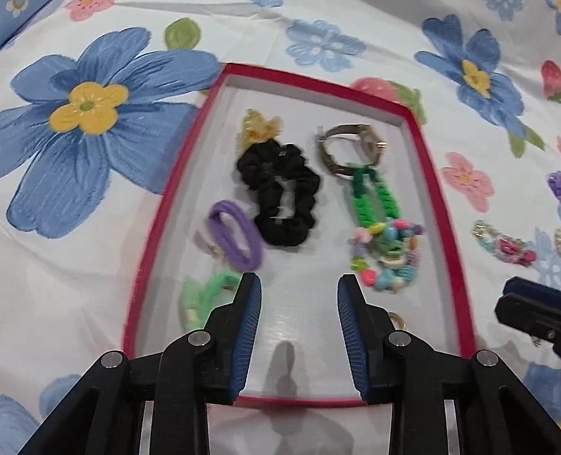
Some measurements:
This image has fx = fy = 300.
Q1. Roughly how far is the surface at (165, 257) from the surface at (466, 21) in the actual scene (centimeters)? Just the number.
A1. 61.3

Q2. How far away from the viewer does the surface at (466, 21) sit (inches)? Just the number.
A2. 14.8

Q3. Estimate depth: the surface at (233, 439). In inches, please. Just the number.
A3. 5.0

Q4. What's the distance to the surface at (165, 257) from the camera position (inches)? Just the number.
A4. 6.9

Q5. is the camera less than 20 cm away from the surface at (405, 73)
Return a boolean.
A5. false

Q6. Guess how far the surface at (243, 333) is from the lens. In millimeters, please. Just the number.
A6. 88

